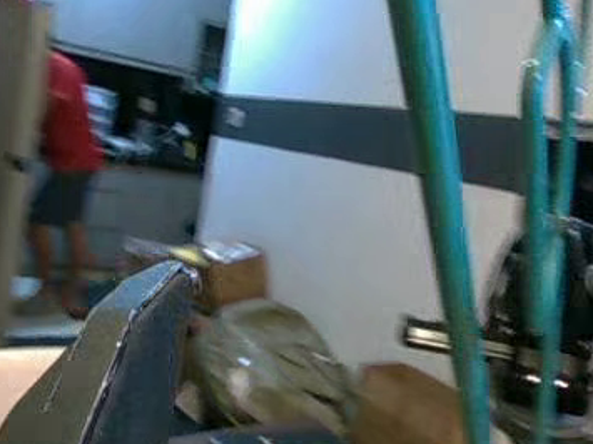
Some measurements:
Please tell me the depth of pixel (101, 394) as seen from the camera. 7.6 cm or so.
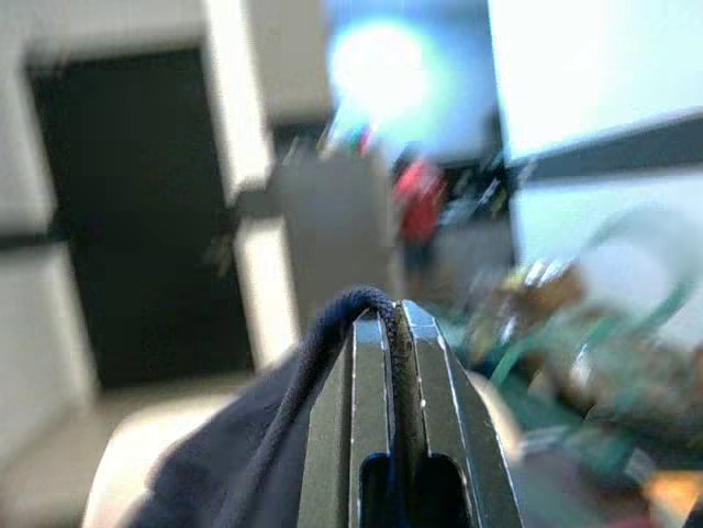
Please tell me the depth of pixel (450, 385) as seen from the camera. 7.7 cm or so.
